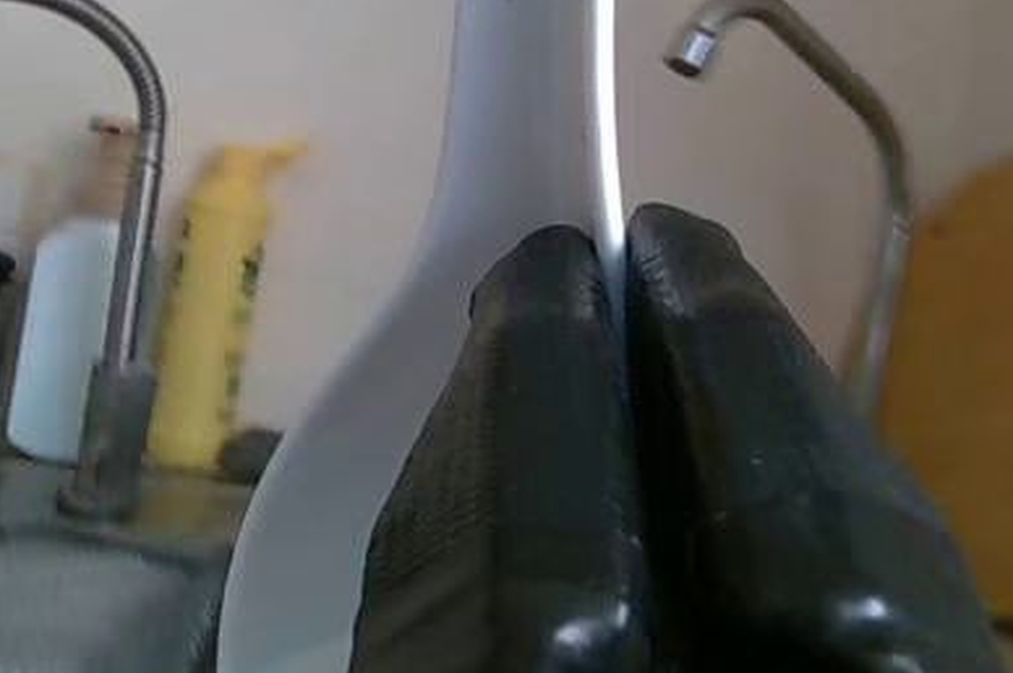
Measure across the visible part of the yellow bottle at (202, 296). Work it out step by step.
Actual size ≈ 4.7 cm
Opposite edges: (171, 288), (252, 309)
Apparent size = sqrt((252 - 171)^2 + (309 - 288)^2) = 84 px
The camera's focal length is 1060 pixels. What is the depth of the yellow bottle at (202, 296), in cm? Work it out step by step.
Distance = focal length * actual size / apparent size = 1060 * 4.7 / 84 = 59.3 cm
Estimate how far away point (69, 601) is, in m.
0.422
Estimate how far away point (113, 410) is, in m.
0.525
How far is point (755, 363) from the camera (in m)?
0.067
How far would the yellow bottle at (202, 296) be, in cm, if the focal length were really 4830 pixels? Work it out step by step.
Distance = focal length * actual size / apparent size = 4830 * 4.7 / 84 = 270.2 cm
